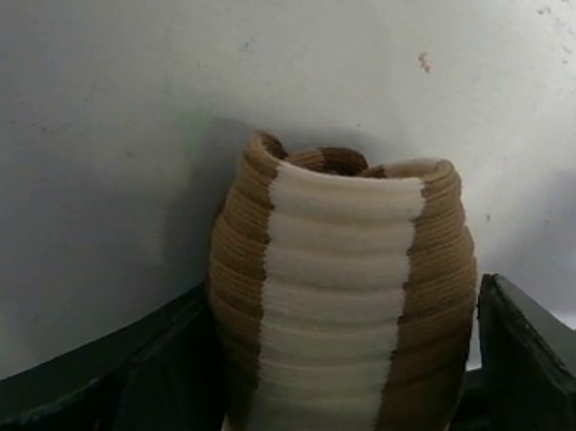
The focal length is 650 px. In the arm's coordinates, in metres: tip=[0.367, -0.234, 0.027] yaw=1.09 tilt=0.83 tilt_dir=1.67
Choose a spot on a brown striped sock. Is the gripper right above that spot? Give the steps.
Brown striped sock: pixel (344, 277)
Where the gripper would land: (355, 285)
Gap right in the picture ≈ -0.015 m
Gap up in the picture ≈ 0.016 m
Picture right, in the arm's axes = (cos(yaw), sin(yaw)) = (cos(1.09), sin(1.09)) = (0.462, 0.887)
Picture up, in the arm's axes = (-sin(yaw), cos(yaw)) = (-0.887, 0.462)
Move = gap right · picture right + gap up · picture up = -0.015 · (0.462, 0.887) + 0.016 · (-0.887, 0.462) = (-0.021, -0.006) m
Goal = tip + move = (0.367, -0.234) + (-0.021, -0.006) = (0.346, -0.240) m
Length of the move = √((-0.021)² + (-0.006)²) = 0.022 m
Lined up (within 0.02 m)? 0.022 ≥ 0.02, so no
